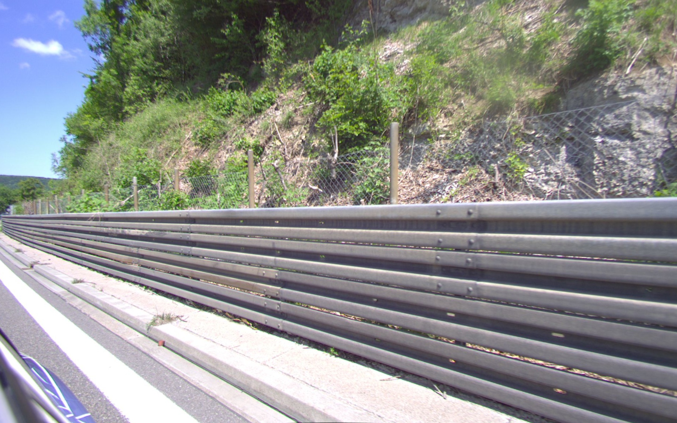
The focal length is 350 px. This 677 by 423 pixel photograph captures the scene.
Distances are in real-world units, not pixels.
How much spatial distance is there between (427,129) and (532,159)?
76.4 inches

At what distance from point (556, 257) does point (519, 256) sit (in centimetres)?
19

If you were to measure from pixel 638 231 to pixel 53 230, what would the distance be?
1466 cm

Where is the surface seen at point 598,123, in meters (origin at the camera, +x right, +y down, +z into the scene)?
(3.36, -1.08, 4.47)

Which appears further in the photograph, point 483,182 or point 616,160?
point 483,182

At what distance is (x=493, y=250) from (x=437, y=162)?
4087mm

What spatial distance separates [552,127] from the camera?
4.87 m

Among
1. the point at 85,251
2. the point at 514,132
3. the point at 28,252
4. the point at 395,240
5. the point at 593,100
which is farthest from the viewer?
the point at 28,252

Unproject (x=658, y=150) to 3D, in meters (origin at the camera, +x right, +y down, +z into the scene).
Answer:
(3.73, -0.67, 4.04)

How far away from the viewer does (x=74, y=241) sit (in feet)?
30.7

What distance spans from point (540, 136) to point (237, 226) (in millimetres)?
4348

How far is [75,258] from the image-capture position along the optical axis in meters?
9.73

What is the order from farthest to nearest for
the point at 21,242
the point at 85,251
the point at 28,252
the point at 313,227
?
the point at 21,242, the point at 28,252, the point at 85,251, the point at 313,227

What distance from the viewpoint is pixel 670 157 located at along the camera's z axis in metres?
4.01

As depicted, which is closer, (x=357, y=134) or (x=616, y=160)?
(x=616, y=160)

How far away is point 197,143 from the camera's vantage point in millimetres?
12658

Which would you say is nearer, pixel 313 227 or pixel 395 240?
pixel 395 240

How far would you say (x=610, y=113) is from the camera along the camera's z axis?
4324 millimetres

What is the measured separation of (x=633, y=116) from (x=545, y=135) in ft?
3.19

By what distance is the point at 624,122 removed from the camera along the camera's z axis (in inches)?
164

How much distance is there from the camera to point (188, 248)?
4957 mm

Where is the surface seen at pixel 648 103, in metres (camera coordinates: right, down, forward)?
(3.65, -1.20, 4.07)

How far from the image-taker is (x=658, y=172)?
4.02 meters
